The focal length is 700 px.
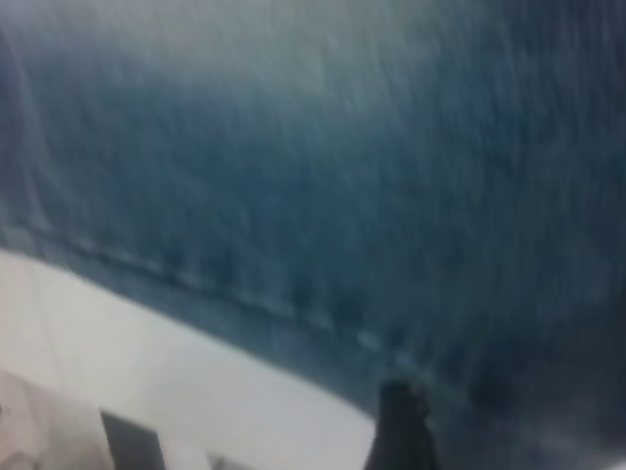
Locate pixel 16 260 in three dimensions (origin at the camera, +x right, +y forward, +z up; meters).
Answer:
(-0.127, 0.302, -0.011)

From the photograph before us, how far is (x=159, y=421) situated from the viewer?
0.900ft

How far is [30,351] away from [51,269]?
7.0 centimetres

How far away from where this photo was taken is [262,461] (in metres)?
0.237

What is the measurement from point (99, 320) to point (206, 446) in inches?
2.55

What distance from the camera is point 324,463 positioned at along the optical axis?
0.707 ft

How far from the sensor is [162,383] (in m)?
0.261

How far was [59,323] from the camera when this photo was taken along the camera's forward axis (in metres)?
0.299

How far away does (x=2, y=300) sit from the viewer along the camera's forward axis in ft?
1.079

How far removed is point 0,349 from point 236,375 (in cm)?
18.6

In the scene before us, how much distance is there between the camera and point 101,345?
282mm

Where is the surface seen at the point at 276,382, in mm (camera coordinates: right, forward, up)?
(-11, 214, -45)

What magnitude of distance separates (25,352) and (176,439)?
0.357 feet

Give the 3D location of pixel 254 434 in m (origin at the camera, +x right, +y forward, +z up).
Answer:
(-0.020, 0.235, -0.067)

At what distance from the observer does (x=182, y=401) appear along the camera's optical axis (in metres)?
0.257

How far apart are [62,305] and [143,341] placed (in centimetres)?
5.2

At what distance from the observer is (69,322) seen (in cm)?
29.2
